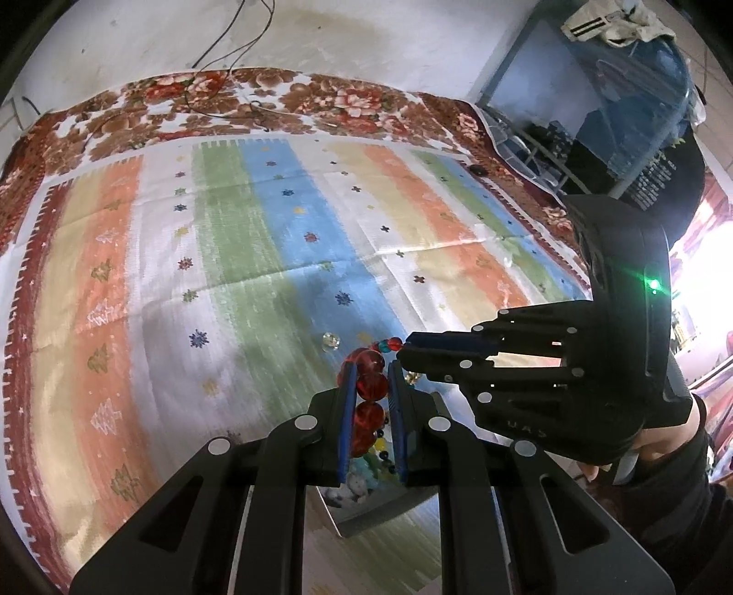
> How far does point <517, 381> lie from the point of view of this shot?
~121 mm
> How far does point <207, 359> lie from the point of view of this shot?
~260 mm
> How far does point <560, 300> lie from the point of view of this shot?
~574 mm
